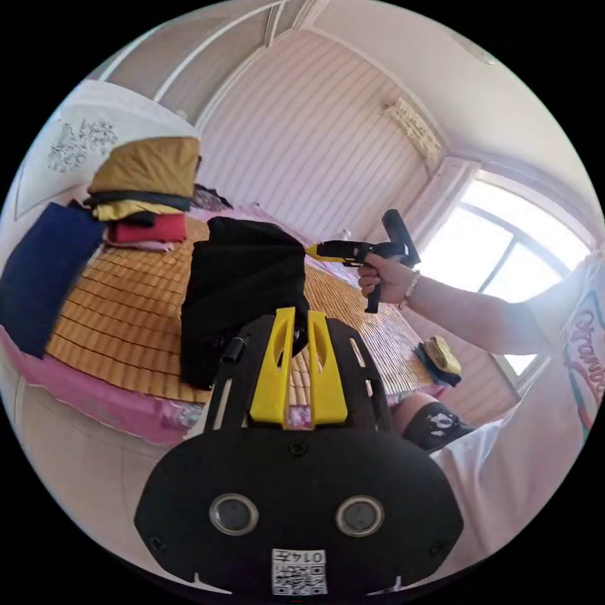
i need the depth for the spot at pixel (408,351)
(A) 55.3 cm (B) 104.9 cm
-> (B)
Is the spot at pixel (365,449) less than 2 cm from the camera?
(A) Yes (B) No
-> (B)
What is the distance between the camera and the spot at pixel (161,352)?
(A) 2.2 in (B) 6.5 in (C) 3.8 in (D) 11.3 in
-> (D)
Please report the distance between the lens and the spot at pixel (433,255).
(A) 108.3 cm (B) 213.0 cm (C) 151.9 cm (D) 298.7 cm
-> (B)
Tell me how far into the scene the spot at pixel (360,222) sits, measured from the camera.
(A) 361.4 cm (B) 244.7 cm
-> (B)
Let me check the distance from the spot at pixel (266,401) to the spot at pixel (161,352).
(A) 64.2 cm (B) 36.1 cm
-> (B)
